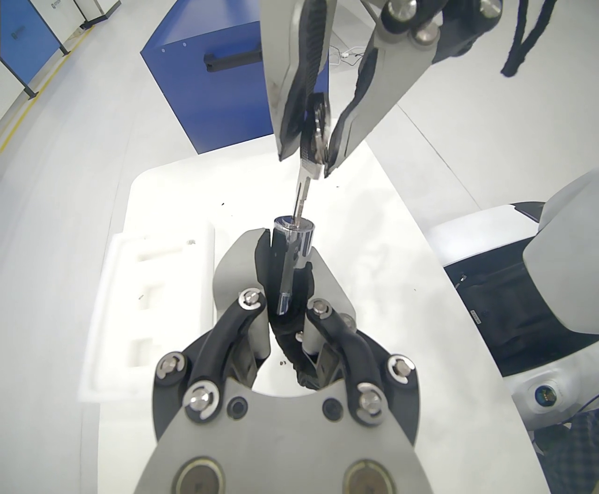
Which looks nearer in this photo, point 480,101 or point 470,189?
point 470,189

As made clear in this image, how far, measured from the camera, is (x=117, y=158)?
5.434ft

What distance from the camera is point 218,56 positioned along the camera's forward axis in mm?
471

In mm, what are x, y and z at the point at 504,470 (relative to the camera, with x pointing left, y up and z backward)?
(-268, -269, -231)

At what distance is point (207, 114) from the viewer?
57.8 centimetres

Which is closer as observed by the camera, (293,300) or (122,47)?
(293,300)

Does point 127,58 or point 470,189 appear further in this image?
point 127,58

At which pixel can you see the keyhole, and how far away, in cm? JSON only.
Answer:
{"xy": [296, 220], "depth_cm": 11.2}

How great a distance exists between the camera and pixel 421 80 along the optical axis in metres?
1.614

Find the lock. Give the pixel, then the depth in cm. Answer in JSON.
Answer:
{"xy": [293, 249], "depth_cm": 10.7}

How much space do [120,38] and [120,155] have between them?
3.257 m

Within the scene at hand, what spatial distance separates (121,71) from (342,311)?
3750mm

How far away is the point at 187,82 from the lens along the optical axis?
1.668 ft

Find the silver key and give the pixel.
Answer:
(312,154)

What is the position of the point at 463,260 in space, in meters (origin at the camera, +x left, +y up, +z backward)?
(-0.510, -0.026, -0.626)

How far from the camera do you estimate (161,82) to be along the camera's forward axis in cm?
50.3

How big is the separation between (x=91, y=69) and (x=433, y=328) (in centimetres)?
447.7

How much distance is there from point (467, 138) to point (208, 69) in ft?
5.064

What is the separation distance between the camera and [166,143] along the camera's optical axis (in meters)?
1.649

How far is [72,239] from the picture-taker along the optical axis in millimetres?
1350
